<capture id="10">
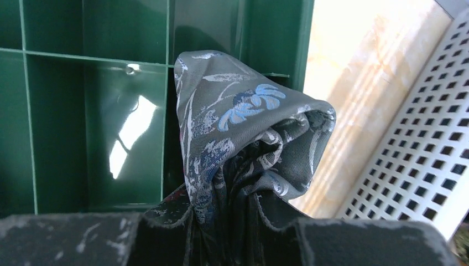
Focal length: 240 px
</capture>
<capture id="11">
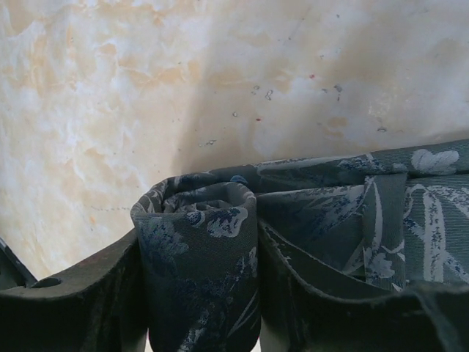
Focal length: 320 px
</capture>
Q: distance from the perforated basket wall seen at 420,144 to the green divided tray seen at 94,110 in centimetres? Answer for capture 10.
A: Looks like 24.2 centimeters.
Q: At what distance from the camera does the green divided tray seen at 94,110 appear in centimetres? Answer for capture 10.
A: 16.8 centimeters.
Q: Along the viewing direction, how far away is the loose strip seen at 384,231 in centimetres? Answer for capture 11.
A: I'd estimate 11.3 centimeters.
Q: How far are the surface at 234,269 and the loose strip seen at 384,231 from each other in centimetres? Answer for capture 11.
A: Straight line: 5.5 centimeters.
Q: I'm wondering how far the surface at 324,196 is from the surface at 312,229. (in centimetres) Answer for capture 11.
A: I get 1.5 centimeters.
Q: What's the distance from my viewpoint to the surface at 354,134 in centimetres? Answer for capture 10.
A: That's 22.5 centimeters.
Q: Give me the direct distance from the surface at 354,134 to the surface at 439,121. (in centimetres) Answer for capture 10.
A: I get 6.4 centimeters.
